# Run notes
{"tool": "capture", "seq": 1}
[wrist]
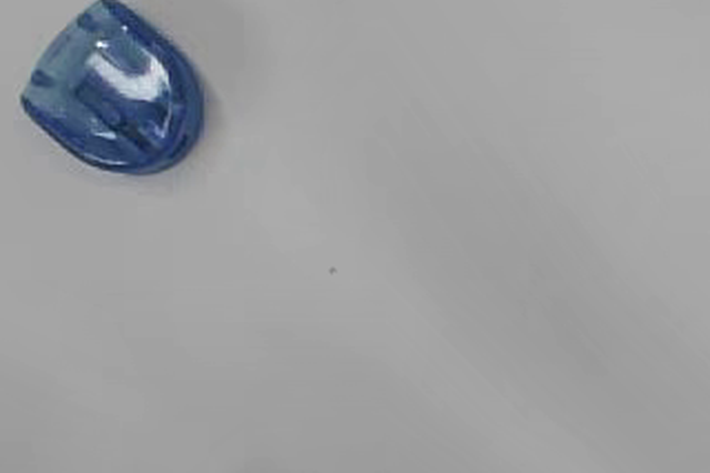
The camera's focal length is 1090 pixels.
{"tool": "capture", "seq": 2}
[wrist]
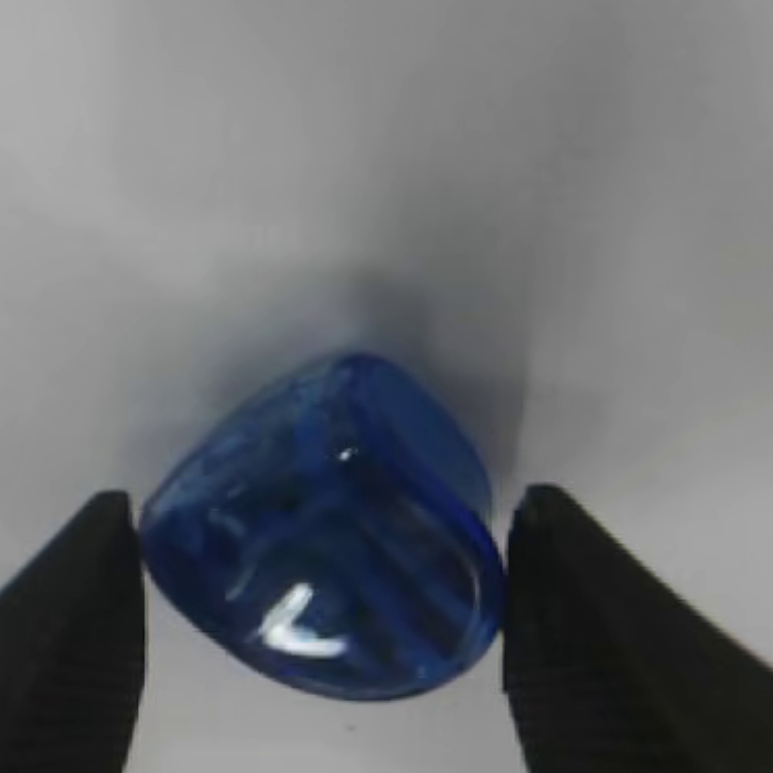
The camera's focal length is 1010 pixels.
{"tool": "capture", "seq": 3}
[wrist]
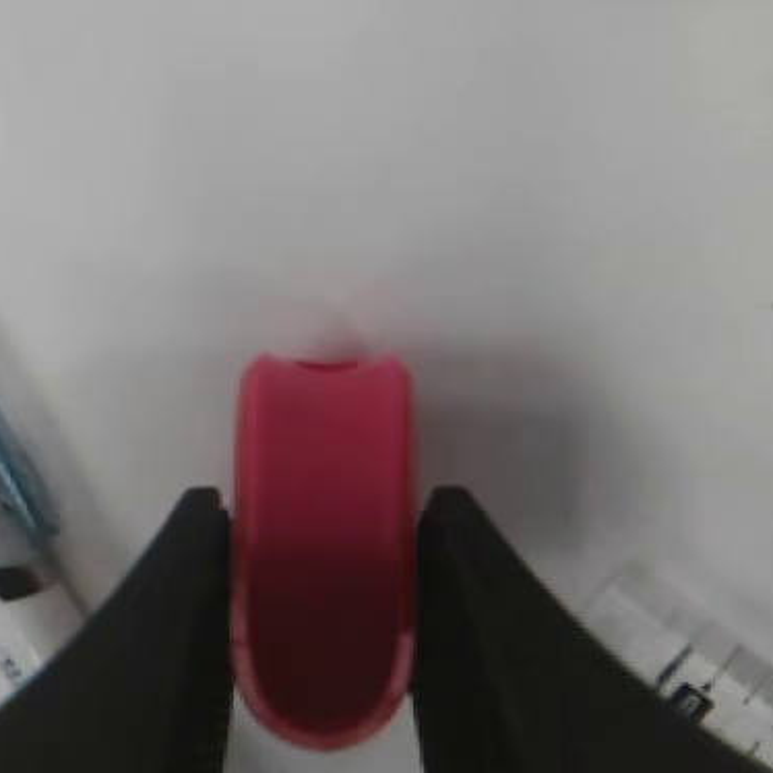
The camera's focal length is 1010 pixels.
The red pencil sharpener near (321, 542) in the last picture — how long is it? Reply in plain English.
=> From one end to the other, the red pencil sharpener near (321, 542) in the last picture is roughly 4.0 centimetres.
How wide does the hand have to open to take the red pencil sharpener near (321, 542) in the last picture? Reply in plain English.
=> The width across the red pencil sharpener near (321, 542) in the last picture works out to 1.9 centimetres.
